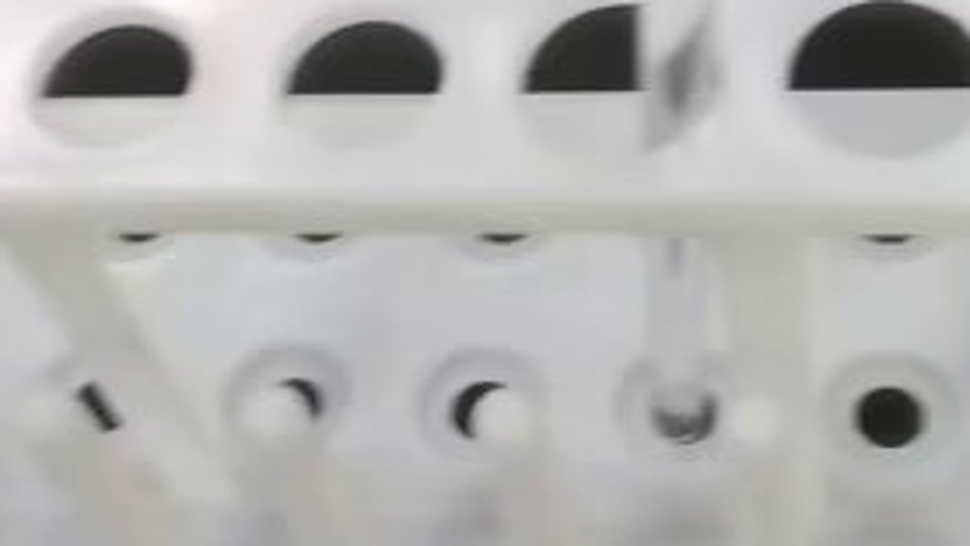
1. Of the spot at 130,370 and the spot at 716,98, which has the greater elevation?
the spot at 716,98
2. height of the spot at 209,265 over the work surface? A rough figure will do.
0 cm
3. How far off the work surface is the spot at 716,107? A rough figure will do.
9 cm
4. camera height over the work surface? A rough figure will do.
27 cm
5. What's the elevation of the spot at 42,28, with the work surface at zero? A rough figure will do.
9 cm
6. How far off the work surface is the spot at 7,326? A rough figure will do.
0 cm
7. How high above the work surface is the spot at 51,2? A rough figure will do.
9 cm
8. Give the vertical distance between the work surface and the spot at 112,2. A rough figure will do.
9 cm
